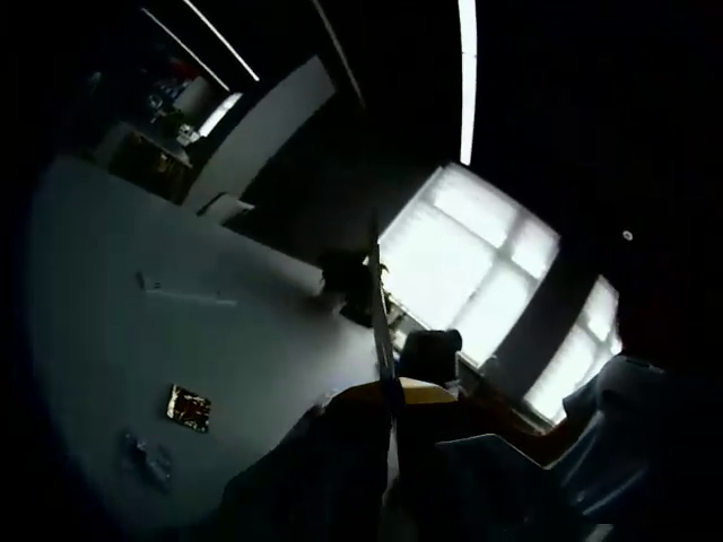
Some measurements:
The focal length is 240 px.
<question>Checking: how far is the surface at (408, 224) from the surface at (481, 239), in m?</question>
<answer>Between the surface at (408, 224) and the surface at (481, 239), the distance is 0.83 m.</answer>
<question>Taking 0.8 m as the threshold, is the surface at (282, 386) beyond it from the camera? Yes or no?</question>
<answer>No</answer>
<question>how far away is the surface at (282, 386) from the surface at (324, 105)
Report lengths in m.</question>
<answer>Measured in 3D, the distance from the surface at (324, 105) to the surface at (282, 386) is 3.09 m.</answer>
